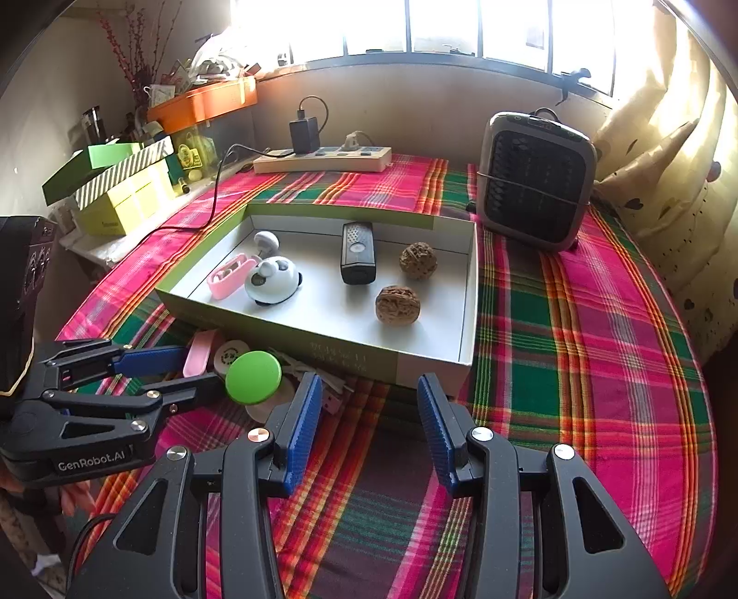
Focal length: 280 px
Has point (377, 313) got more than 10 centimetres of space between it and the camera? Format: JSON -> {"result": true}
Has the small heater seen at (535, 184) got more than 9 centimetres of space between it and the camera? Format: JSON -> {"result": true}
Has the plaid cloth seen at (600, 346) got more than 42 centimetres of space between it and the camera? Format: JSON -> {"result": false}
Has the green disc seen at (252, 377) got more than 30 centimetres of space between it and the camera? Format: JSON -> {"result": false}
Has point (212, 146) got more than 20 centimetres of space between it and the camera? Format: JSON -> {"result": true}
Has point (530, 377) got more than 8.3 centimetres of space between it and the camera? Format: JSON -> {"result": true}
